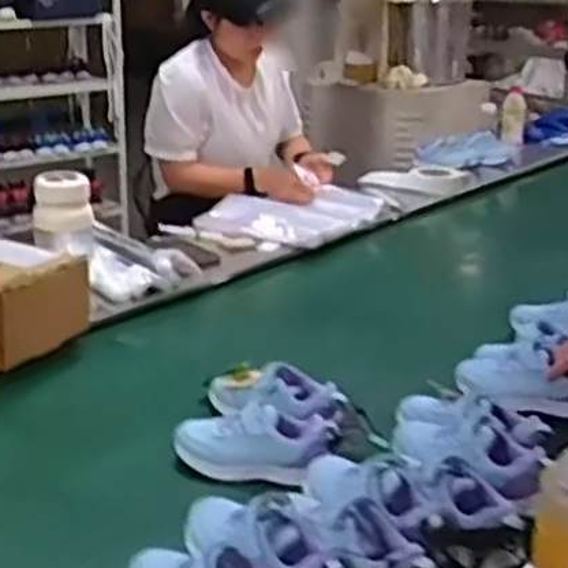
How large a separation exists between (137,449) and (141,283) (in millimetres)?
493

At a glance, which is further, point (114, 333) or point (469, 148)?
point (469, 148)

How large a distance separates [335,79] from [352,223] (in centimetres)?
113.0

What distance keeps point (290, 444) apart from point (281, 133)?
52.47 inches

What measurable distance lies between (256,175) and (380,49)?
2.852 ft

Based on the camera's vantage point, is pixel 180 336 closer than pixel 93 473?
No

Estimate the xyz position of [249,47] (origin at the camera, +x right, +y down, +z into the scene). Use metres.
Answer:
(-0.079, -0.528, 2.039)

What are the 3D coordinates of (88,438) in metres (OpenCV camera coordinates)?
(-0.238, 0.188, 1.111)

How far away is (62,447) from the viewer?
1.085 meters

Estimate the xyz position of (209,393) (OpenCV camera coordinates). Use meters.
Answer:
(-0.100, 0.144, 1.229)

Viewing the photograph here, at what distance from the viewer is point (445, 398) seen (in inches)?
46.70

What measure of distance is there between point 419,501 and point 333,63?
2085 mm

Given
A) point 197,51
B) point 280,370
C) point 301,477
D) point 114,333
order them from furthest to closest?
point 197,51
point 114,333
point 280,370
point 301,477

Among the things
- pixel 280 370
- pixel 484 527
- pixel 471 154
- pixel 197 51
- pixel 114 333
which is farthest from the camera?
pixel 471 154

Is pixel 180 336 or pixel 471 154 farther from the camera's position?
pixel 471 154

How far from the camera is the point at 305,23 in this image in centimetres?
268.8

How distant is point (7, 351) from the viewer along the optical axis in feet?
4.103

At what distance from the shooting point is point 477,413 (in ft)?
3.632

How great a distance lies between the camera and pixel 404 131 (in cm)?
253.5

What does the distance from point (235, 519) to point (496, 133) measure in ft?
7.033

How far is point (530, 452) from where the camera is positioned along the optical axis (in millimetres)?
1028

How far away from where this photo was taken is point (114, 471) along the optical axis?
3.467 ft

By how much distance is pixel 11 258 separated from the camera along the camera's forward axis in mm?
1368
